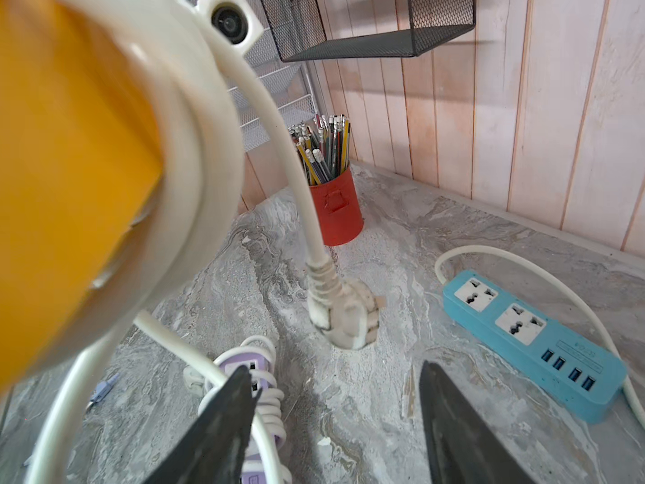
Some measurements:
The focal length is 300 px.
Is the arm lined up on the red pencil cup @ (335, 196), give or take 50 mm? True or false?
False.

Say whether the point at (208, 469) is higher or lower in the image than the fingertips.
In the image, the point at (208, 469) appears lower than the fingertips.

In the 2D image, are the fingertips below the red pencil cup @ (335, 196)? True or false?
True.

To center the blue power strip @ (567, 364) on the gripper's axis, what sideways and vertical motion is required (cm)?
Go 20 cm to the right and 15 cm down.

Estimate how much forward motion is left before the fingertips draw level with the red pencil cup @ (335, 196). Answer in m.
Approximately 0.37 m.

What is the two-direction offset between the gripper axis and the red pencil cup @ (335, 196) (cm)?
In the gripper frame, pointing the fingers straight at the red pencil cup @ (335, 196) calls for a shift of 1 cm to the left and 11 cm down.

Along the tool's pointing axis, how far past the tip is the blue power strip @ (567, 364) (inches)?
Something like 5 in.

